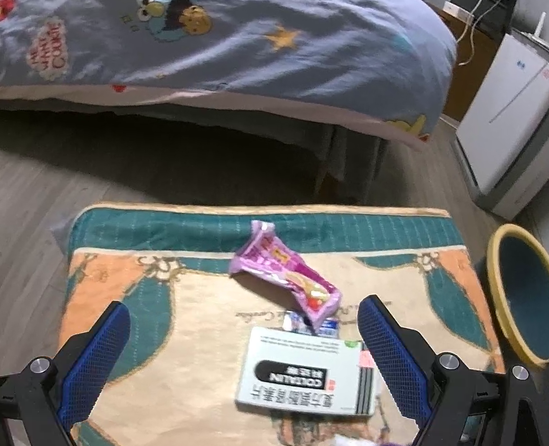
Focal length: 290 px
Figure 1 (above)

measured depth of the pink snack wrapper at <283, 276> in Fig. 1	11.1 inches
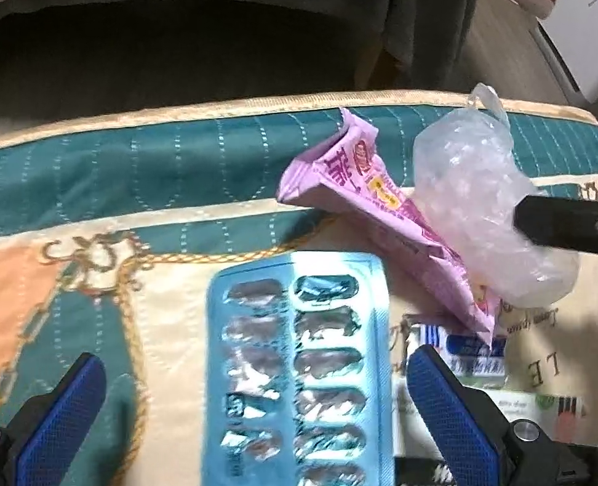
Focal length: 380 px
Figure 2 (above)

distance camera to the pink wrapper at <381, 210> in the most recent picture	5.6 inches
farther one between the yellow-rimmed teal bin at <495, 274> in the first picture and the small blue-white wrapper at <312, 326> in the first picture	the yellow-rimmed teal bin
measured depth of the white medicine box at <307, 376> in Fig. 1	9.0 inches
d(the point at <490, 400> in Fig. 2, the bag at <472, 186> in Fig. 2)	3.2 inches
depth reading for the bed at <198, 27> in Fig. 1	15.7 inches
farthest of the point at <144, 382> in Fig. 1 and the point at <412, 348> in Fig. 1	the point at <144, 382> in Fig. 1
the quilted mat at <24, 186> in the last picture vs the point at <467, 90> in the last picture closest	the quilted mat at <24, 186> in the last picture
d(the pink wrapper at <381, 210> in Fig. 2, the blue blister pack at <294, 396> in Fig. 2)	2.9 inches
